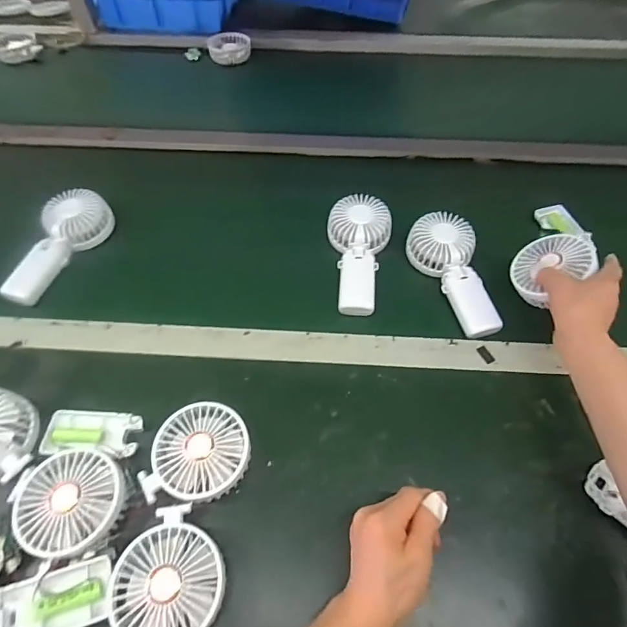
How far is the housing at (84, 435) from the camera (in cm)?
44.6
